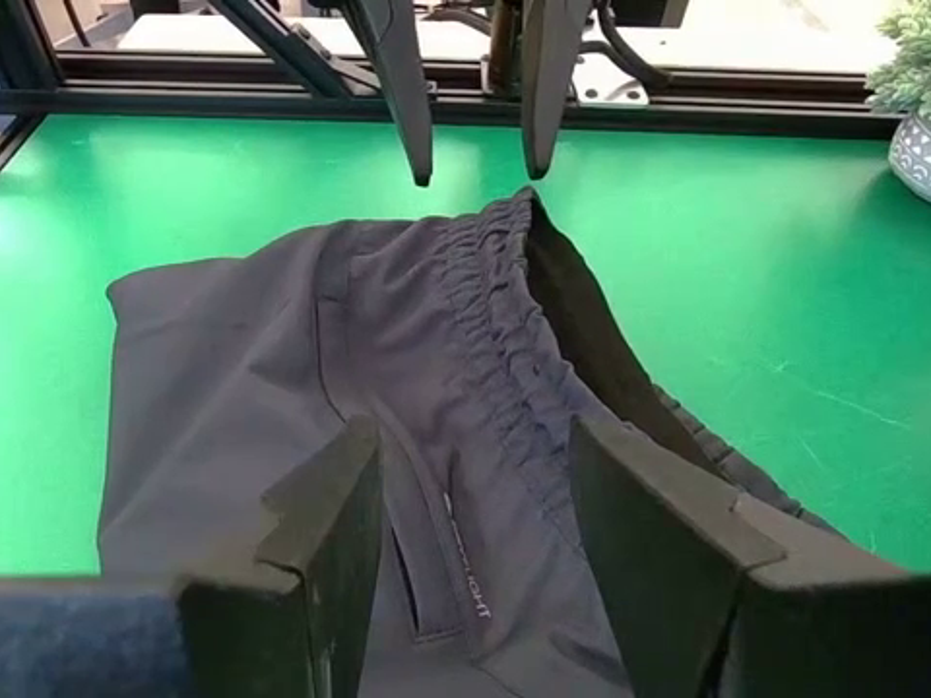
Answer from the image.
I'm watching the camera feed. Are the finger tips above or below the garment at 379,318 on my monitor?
below
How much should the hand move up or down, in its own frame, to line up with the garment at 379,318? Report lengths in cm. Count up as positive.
-3.1
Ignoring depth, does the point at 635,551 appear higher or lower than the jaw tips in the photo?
lower
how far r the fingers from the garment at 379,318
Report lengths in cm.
18.1
